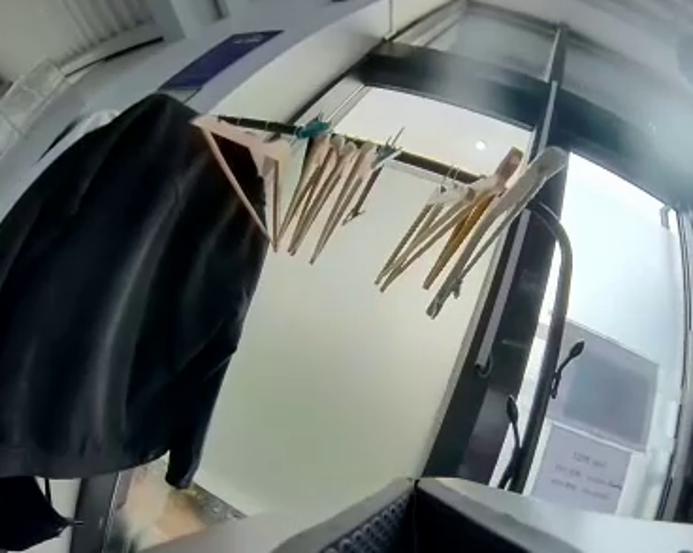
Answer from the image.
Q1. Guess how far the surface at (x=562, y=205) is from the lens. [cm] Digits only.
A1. 85.1

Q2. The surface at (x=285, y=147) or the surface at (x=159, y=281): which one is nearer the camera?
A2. surface at (x=159, y=281)

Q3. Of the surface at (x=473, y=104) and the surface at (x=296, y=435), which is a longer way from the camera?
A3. surface at (x=473, y=104)

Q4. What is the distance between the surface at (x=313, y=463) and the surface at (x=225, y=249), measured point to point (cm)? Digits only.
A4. 54.0

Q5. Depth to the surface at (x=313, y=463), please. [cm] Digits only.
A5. 61.1

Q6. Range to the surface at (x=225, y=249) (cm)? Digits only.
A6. 61.5

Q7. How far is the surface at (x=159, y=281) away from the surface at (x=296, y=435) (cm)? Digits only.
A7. 46.8

